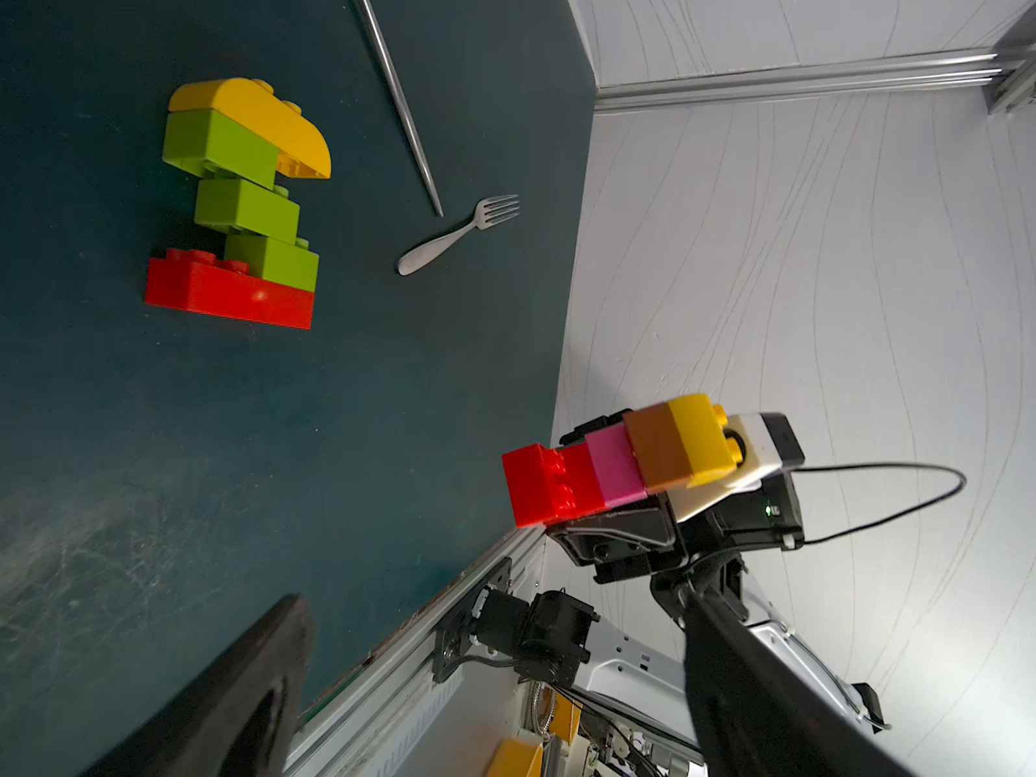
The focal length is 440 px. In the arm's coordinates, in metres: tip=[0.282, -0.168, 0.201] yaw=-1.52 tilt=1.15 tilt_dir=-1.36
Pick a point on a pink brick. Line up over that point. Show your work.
Pink brick: pixel (622, 489)
Going straight down, the gripper lands at: (56, 446)
Error right in the picture ~ 0.122 m
Error up in the picture ~ -0.038 m
Picture right, in the arm's axes = (cos(yaw), sin(yaw)) = (cos(-1.52), sin(-1.52)) = (0.051, -0.999)
Picture up, in the arm's axes = (-sin(yaw), cos(yaw)) = (0.999, 0.051)
Move = error right * picture right + error up * picture up = 0.122 * (0.051, -0.999) + (-0.038) * (0.999, 0.051) = (-0.032, -0.124) m
Target = tip + move = (0.282, -0.168) + (-0.032, -0.124) = (0.250, -0.292) m
Length of the move = sqrt((-0.032)**2 + (-0.124)**2) = 0.128 m
Lined up before the move (within 0.02 m)? 0.128 >= 0.02, so no
